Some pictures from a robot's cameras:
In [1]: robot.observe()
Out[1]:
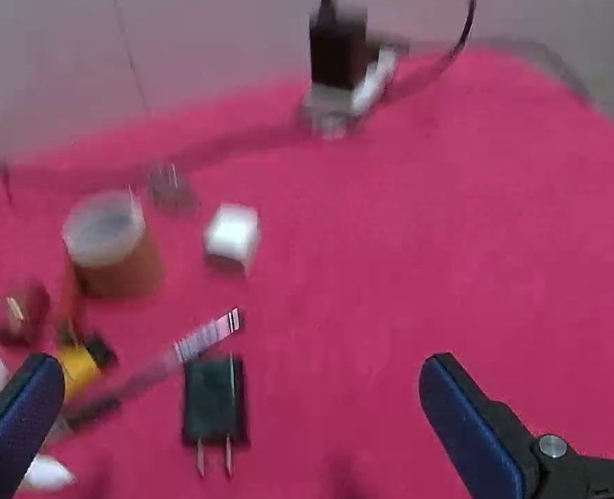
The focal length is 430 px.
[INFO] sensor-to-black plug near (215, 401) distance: 18.7 centimeters
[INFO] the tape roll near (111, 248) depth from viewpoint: 21.9 centimeters
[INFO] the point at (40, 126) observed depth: 36.4 centimeters
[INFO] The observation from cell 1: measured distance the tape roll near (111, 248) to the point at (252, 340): 9.4 centimeters
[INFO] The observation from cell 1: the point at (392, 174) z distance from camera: 32.3 centimeters
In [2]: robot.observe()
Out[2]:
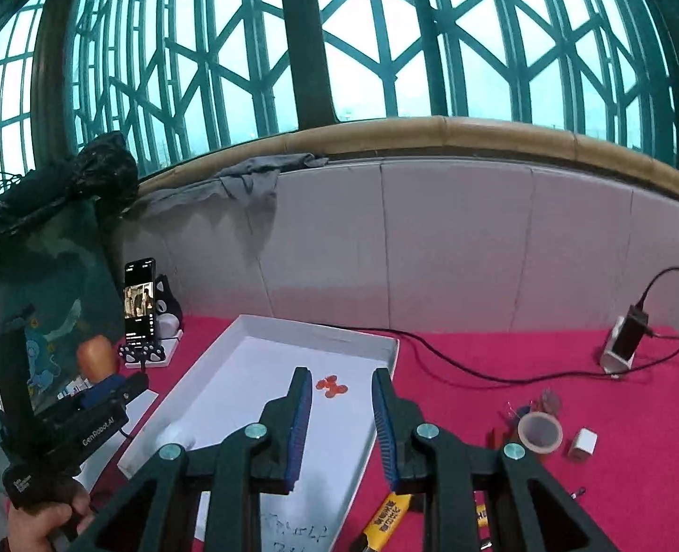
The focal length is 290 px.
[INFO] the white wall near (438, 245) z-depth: 36.5 centimeters
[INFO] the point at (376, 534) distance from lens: 17.2 centimeters
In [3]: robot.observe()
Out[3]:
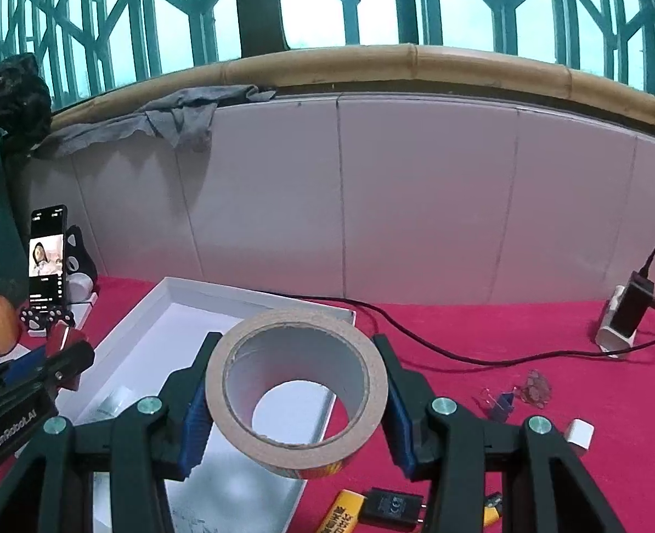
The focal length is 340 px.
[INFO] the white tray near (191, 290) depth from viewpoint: 40.5 centimeters
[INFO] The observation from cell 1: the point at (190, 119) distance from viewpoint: 39.6 centimeters
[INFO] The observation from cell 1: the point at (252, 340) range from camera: 23.3 centimeters
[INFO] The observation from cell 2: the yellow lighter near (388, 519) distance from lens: 18.4 centimeters
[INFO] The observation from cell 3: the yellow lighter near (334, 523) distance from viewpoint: 19.7 centimeters
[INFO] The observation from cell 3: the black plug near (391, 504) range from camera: 20.1 centimeters
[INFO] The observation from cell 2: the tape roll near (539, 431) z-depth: 20.4 centimeters
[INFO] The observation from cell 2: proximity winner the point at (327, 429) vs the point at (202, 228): the point at (327, 429)
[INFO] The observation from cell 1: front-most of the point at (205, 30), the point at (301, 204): the point at (301, 204)
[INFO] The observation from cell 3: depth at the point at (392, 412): 8.3 centimeters
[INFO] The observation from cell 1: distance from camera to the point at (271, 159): 34.2 centimeters
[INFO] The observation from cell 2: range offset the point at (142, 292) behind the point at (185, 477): 36.3 centimeters
